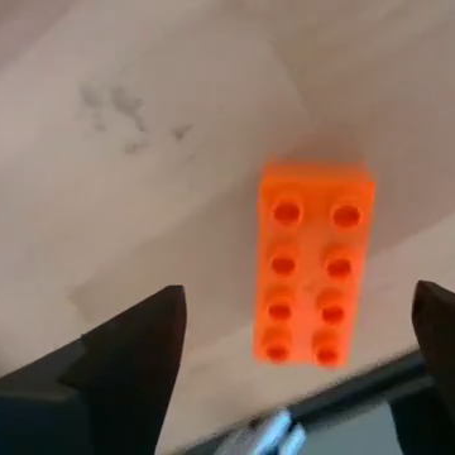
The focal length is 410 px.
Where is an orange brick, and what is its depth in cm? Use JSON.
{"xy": [316, 278], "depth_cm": 14.0}
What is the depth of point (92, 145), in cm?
14.4
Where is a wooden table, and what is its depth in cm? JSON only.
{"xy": [68, 164], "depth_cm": 14.8}
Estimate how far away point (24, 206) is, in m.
0.156
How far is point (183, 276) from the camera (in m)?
0.168
